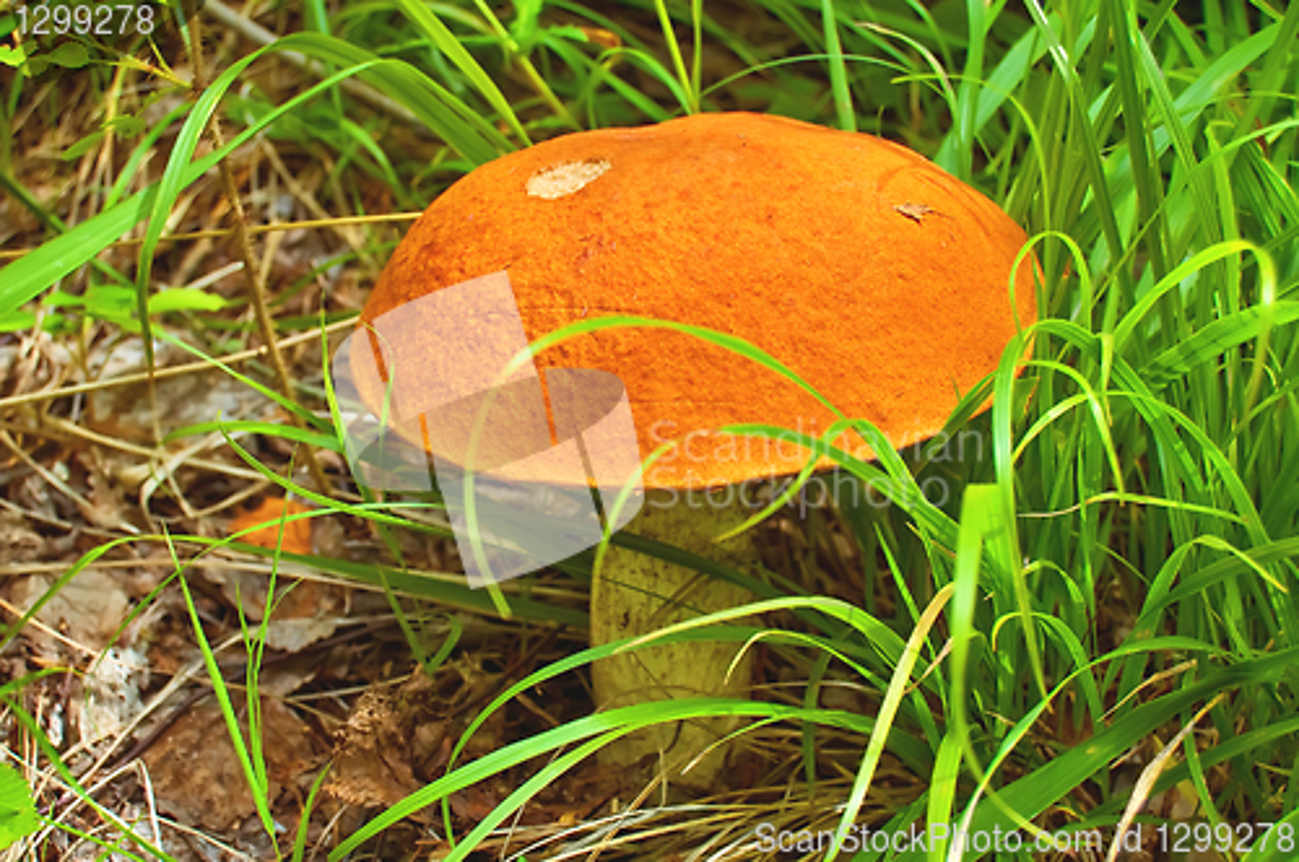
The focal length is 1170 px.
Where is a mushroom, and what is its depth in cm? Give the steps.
Position in the image: (757, 281)
Edges: (601, 754), (824, 131)
Apparent size = √((824 - 601)² + (754 - 131)²) = 662 px
Real size ≈ 11.7 cm
Distance from the camera = focal length · real size / apparent size = 1170 · 11.7 / 662 = 20.7 cm
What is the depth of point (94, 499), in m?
0.327
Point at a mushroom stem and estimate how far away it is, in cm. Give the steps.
Position in the image: (666, 606)
Edges: (668, 777), (681, 492)
Apparent size = √((681 - 668)² + (777 - 492)²) = 285 px
Real size ≈ 6.3 cm
Distance from the camera = focal length · real size / apparent size = 1170 · 6.3 / 285 = 25.9 cm
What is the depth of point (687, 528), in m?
0.253
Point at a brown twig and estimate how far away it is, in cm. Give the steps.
Position in the image: (248, 253)
Edges: (190, 19), (320, 492)
Apparent size = √((320 - 190)² + (492 - 19)²) = 491 px
Real size ≈ 11.7 cm
Distance from the camera = focal length · real size / apparent size = 1170 · 11.7 / 491 = 27.9 cm
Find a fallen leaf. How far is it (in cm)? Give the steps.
Position in the image: (216, 767)
Edges: (154, 785), (310, 736)
Apparent size = √((310 - 154)² + (785 - 736)²) = 164 px
Real size ≈ 3.8 cm
Distance from the camera = focal length · real size / apparent size = 1170 · 3.8 / 164 = 27.1 cm
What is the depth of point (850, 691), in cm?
28.1
